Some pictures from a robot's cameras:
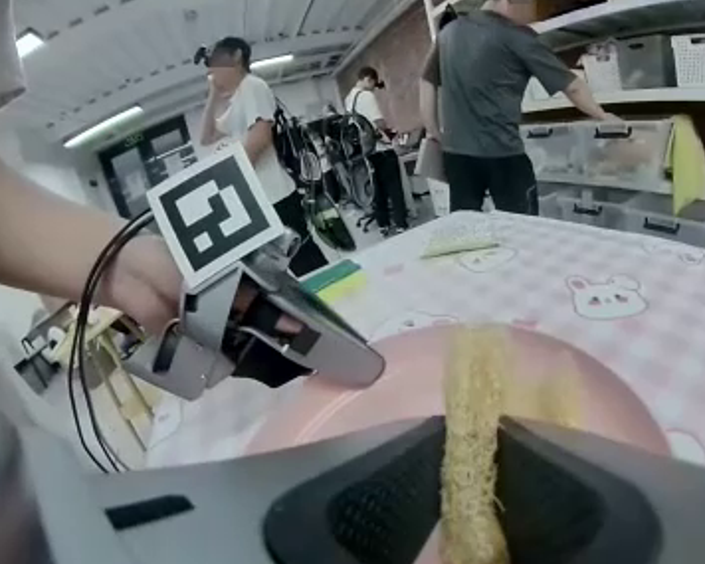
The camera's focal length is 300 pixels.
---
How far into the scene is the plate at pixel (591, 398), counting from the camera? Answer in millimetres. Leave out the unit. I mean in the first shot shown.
128
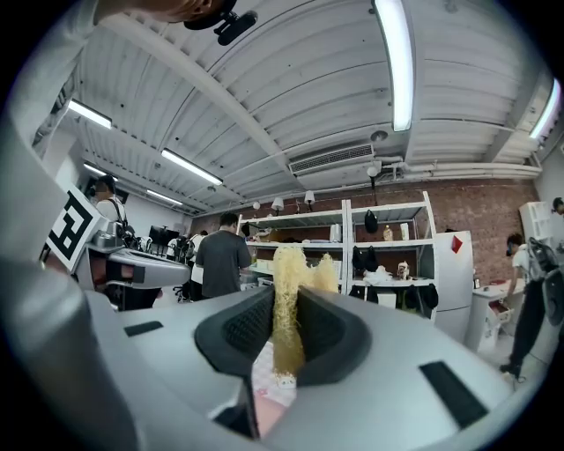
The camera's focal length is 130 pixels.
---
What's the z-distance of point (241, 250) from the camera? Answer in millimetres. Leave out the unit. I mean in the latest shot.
1174
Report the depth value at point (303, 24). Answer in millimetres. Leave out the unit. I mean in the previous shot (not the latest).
3568
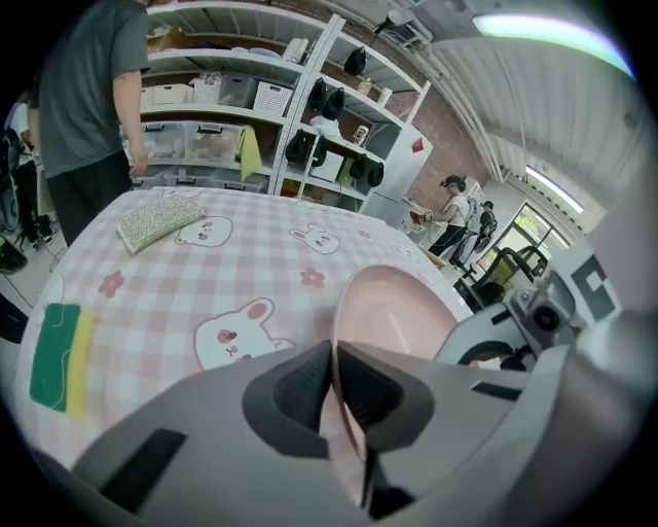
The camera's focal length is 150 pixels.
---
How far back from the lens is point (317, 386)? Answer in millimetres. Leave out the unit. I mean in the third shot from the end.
236
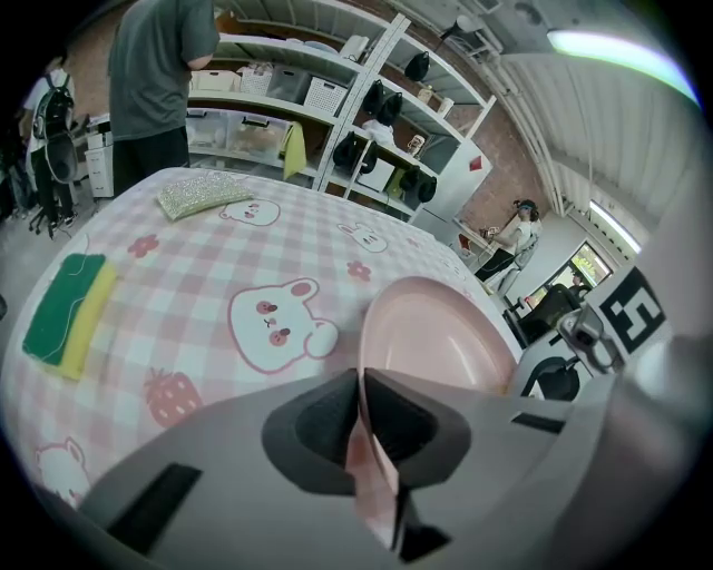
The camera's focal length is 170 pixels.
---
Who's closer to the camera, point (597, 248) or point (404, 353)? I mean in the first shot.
point (404, 353)
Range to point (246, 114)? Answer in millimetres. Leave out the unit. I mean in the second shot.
1322
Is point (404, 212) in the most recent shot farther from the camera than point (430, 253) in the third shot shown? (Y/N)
Y
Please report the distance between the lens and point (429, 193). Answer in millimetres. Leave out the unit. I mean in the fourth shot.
1346
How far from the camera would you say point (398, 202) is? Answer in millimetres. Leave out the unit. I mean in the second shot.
1710
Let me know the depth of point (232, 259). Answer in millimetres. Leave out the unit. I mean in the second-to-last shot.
172
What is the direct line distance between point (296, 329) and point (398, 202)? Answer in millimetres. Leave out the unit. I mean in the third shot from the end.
2417
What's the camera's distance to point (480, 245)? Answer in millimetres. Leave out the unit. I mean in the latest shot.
2124
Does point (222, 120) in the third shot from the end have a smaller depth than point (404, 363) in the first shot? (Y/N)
N
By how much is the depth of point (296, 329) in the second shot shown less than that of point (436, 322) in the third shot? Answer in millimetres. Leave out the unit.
85
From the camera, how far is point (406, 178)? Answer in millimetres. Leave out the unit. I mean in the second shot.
1551
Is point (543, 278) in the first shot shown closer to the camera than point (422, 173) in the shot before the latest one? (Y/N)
Y
